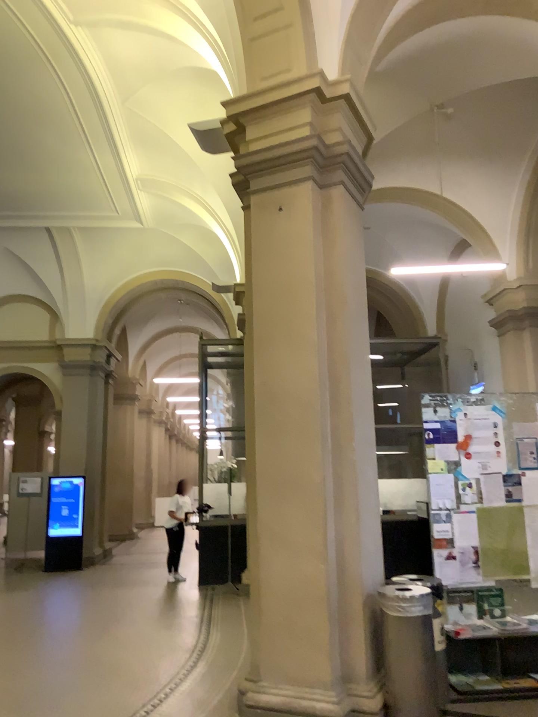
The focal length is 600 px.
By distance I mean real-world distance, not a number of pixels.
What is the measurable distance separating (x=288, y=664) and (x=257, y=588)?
0.54 metres

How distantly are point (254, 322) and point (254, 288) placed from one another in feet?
0.88

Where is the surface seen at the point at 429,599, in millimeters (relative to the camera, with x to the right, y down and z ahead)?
(1075, 1648, 4047)

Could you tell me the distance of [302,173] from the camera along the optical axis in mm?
4754

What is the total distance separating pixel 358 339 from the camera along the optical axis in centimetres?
480

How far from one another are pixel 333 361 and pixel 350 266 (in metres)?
0.89

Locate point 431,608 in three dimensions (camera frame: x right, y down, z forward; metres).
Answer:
(1.09, 1.70, 4.03)

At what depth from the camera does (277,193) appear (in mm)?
4746

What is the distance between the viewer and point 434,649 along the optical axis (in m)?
3.97

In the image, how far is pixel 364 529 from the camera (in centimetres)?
447

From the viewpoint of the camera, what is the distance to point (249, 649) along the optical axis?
438 cm

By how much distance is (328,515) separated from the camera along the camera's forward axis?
13.7 feet

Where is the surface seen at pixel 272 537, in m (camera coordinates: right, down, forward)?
(0.01, 1.31, 4.31)

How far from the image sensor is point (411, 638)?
391cm

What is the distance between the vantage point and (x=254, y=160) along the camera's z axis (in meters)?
4.82

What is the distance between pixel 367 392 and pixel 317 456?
2.58 feet

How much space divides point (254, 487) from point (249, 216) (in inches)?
85.3

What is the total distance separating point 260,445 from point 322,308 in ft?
3.75
